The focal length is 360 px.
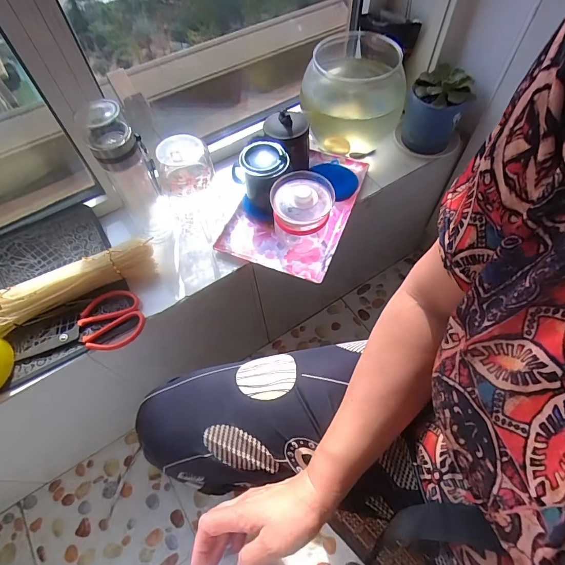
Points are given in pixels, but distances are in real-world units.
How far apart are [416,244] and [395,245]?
105mm

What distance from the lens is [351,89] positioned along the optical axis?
0.713 meters

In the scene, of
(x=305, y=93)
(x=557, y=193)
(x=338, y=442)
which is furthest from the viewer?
(x=305, y=93)

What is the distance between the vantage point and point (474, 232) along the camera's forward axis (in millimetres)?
248

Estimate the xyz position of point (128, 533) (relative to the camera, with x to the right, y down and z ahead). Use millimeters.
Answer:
(-328, 536, 771)

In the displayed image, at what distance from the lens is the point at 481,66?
0.651 meters

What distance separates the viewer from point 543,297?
19.2 centimetres

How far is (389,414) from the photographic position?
335 mm

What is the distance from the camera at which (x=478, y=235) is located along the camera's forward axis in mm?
247

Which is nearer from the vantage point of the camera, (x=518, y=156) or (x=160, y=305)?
(x=518, y=156)

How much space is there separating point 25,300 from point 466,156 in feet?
2.947

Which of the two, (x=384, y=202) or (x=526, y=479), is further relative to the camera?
(x=384, y=202)

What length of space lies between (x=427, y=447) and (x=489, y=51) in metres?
0.662

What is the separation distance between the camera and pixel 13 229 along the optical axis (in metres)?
0.635

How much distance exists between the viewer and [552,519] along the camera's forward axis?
19.1 cm

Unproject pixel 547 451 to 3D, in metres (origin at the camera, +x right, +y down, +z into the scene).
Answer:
(0.141, 0.090, 0.192)

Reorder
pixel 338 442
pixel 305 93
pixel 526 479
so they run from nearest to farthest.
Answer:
pixel 526 479 → pixel 338 442 → pixel 305 93

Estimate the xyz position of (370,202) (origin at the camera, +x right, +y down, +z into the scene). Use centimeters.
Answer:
(17.5, -15.8, 71.5)

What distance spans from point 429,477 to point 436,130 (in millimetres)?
617

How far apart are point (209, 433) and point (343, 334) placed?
63.6 cm

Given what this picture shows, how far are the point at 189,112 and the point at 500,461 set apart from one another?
822 mm

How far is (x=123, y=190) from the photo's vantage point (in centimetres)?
61.8

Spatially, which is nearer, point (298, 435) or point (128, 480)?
point (298, 435)
